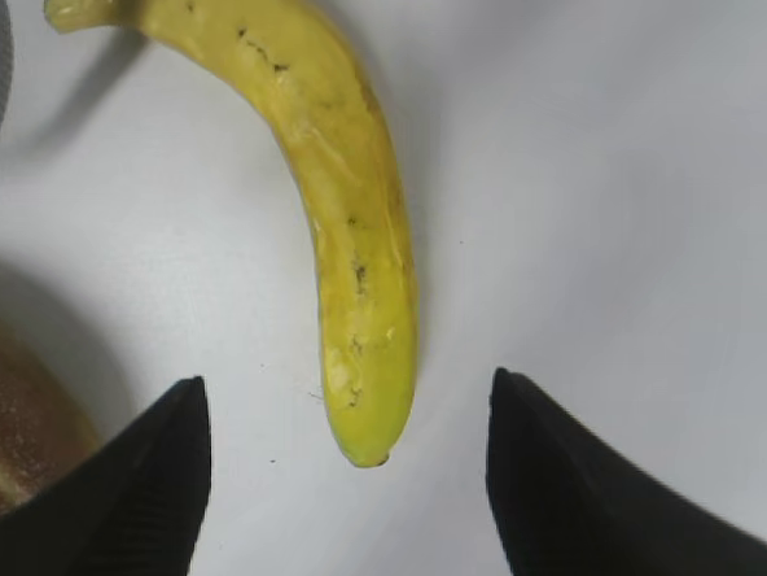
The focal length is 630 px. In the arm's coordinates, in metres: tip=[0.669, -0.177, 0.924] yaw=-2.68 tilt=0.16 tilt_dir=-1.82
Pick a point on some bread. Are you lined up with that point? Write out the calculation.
Bread: at (13, 433)
Going straight down, the gripper lands at: (313, 282)
Error right in the picture ~ -0.091 m
Error up in the picture ~ -0.039 m
Picture right, in the arm's axes = (cos(yaw), sin(yaw)) = (cos(-2.68), sin(-2.68)) = (-0.895, -0.445)
Picture up, in the arm's axes = (-sin(yaw), cos(yaw)) = (0.445, -0.895)
Move = error right * picture right + error up * picture up = -0.091 * (-0.895, -0.445) + (-0.039) * (0.445, -0.895) = (0.064, 0.075) m
New position = tip + move = (0.669, -0.177) + (0.064, 0.075) = (0.733, -0.102) m
Length of the move = sqrt(0.064**2 + 0.075**2) = 0.099 m
Lined up (within 0.02 m)? 0.099 >= 0.02, so no
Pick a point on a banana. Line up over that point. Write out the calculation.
Banana: at (281, 55)
Going straight down, the gripper lands at: (313, 282)
Error right in the picture ~ -0.009 m
Error up in the picture ~ 0.069 m
Picture right, in the arm's axes = (cos(yaw), sin(yaw)) = (cos(-2.68), sin(-2.68)) = (-0.895, -0.445)
Picture up, in the arm's axes = (-sin(yaw), cos(yaw)) = (0.445, -0.895)
Move = error right * picture right + error up * picture up = -0.009 * (-0.895, -0.445) + 0.069 * (0.445, -0.895) = (0.039, -0.058) m
New position = tip + move = (0.669, -0.177) + (0.039, -0.058) = (0.708, -0.235) m
Length of the move = sqrt(0.039**2 + (-0.058)**2) = 0.070 m
Lined up already (within 0.02 m)? 0.070 >= 0.02, so no
